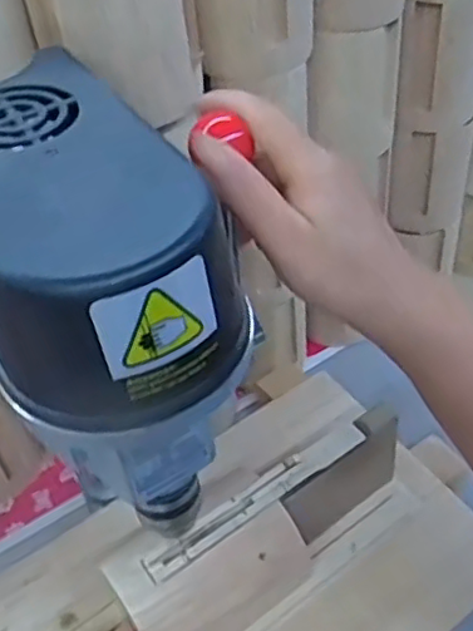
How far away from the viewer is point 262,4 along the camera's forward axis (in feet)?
1.28

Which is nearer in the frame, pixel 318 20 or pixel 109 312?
pixel 109 312

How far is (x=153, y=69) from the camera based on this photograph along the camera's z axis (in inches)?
14.05

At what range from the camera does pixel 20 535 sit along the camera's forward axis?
56.3cm

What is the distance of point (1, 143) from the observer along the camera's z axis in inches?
10.76

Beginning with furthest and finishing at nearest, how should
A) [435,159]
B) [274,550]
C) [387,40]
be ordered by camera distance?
[435,159]
[387,40]
[274,550]

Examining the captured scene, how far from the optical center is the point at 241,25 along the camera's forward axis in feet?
1.29

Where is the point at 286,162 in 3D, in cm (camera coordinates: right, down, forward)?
(2.2, -6.6, 31.1)

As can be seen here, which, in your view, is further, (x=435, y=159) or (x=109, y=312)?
(x=435, y=159)

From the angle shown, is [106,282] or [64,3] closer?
[106,282]

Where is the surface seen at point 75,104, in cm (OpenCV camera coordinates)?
(-6.1, -8.2, 29.0)

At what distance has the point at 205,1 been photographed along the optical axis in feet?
1.27

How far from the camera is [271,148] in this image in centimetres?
31.4

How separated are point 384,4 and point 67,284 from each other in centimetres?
32.3

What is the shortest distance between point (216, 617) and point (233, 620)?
0.01 m

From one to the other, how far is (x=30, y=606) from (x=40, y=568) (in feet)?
0.08

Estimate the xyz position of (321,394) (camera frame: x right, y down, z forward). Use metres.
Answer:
(0.069, 0.062, 0.582)

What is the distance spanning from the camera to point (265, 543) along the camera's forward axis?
416mm

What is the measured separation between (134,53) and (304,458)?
0.810 feet

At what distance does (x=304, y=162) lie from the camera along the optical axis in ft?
1.00

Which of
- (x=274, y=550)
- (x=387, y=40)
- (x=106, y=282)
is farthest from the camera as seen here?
(x=387, y=40)

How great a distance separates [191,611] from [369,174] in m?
0.32

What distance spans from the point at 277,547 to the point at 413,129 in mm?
313
